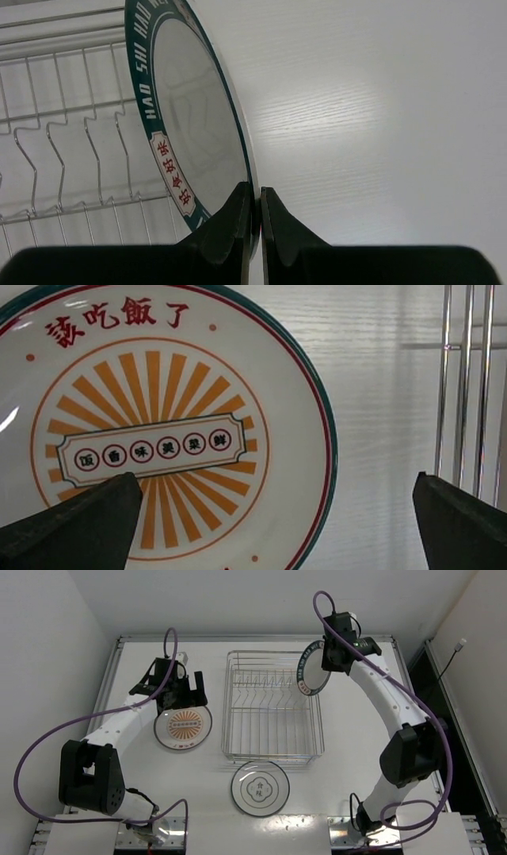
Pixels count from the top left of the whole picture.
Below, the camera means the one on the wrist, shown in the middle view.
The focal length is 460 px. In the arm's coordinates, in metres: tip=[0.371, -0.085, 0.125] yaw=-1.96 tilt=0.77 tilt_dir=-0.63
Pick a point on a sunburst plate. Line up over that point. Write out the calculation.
Sunburst plate: at (137, 451)
Where the gripper would land: (235, 432)
Gap right in the image ≈ -0.053 m
Gap up in the image ≈ -0.008 m
Image right, in the arm's axes = (cos(yaw), sin(yaw)) = (cos(-1.96), sin(-1.96)) = (-0.379, -0.925)
Image up, in the arm's axes = (-sin(yaw), cos(yaw)) = (0.925, -0.379)
Move = gap right × image right + gap up × image up = -0.053 × (-0.379, -0.925) + (-0.008) × (0.925, -0.379) = (0.013, 0.052) m
Goal = tip + move = (0.371, -0.085) + (0.013, 0.052) = (0.384, -0.033) m
Distance to move = √(0.013² + 0.052²) = 0.054 m
Lined up already (within 0.02 m)? 0.054 ≥ 0.02, so no
